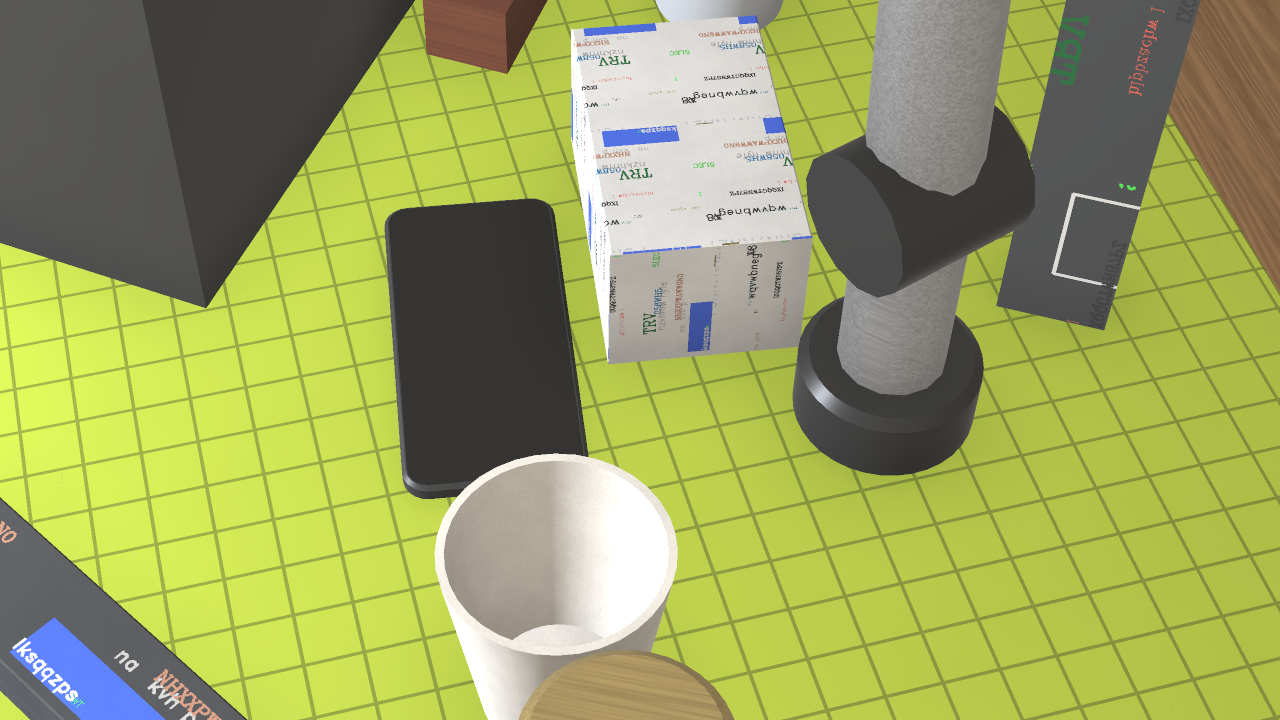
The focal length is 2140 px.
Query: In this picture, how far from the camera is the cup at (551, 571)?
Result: 76.1 cm
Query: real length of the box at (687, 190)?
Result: 14.2 cm
